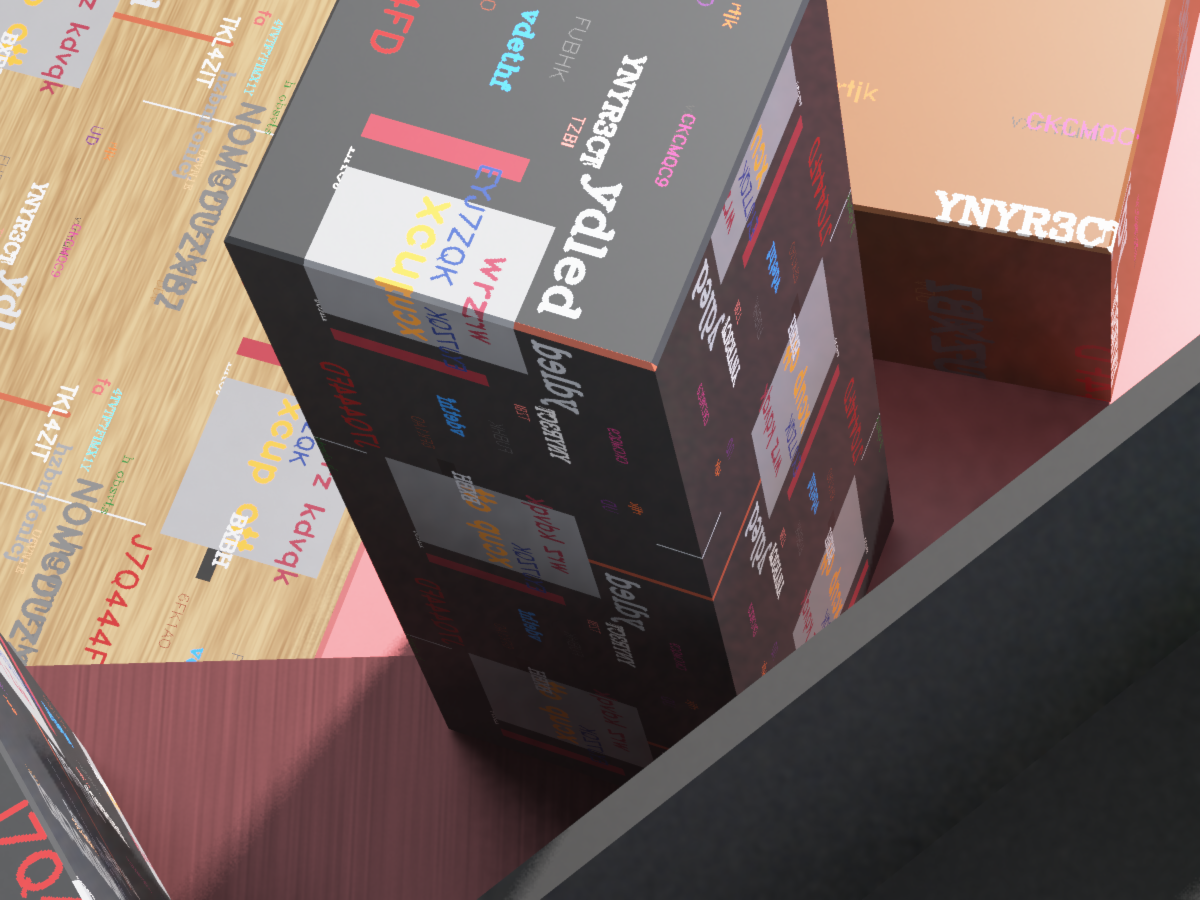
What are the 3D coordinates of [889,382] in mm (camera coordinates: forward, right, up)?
(756, 59, 14)

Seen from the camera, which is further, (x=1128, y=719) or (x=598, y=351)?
(x=1128, y=719)

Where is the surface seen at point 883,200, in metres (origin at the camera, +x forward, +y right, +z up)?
(0.699, 0.053, 0.047)

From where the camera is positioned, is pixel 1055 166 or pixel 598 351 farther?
pixel 1055 166

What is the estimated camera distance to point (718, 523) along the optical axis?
1.953 ft

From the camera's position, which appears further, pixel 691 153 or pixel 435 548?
pixel 435 548

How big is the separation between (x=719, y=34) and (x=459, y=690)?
196 mm

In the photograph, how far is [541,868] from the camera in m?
0.595

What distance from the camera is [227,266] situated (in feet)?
6.039

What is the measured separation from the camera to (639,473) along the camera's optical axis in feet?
1.864

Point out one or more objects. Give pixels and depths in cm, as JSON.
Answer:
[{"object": "box", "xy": [580, 348], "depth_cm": 53.2}]

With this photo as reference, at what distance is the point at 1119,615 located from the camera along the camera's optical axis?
681mm

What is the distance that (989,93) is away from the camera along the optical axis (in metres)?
0.705

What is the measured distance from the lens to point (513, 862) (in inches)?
28.45

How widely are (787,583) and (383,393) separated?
110 millimetres

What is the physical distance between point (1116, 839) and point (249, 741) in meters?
0.171

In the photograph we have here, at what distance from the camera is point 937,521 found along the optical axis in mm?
742

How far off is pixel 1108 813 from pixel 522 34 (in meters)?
0.229
